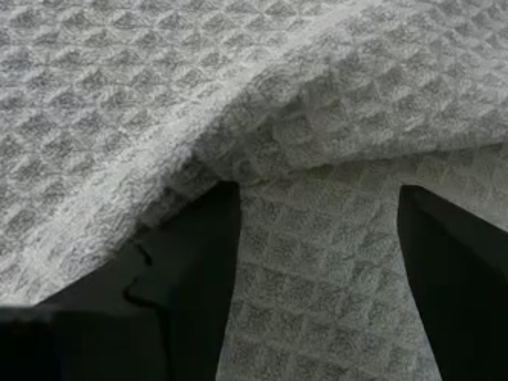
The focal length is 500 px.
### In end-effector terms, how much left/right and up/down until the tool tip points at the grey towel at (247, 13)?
left 19 mm, then up 39 mm

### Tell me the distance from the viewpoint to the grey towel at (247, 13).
124 mm

